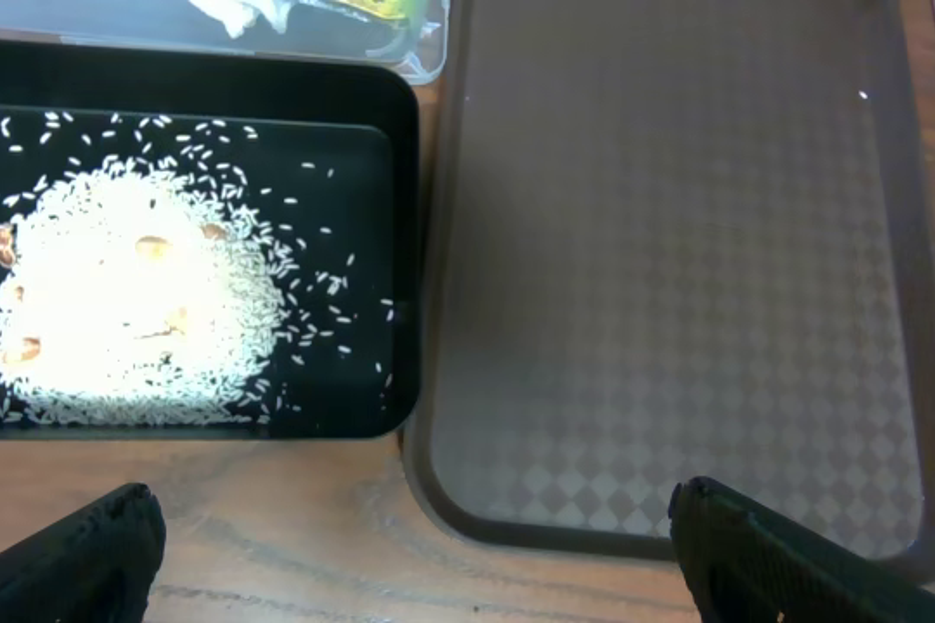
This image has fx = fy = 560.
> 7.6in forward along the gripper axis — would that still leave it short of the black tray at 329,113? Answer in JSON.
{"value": true}
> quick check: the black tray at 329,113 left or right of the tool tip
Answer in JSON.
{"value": "left"}
